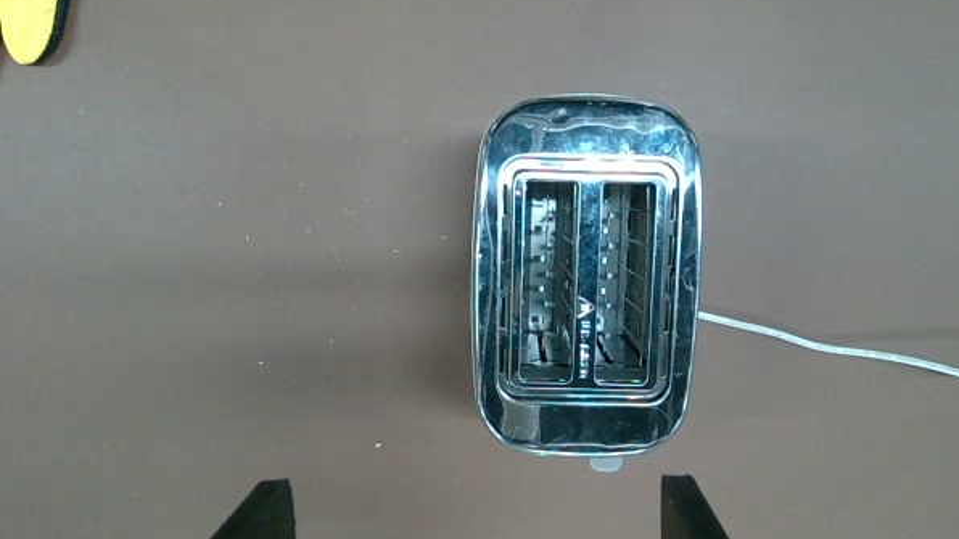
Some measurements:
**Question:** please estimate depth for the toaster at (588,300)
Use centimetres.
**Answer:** About 42.4 cm.

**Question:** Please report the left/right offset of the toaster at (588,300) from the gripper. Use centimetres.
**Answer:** Right 6.0 cm.

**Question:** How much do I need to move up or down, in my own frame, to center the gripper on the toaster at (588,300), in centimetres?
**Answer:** Up 0.3 cm.

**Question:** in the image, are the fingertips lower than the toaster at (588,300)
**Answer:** Yes.

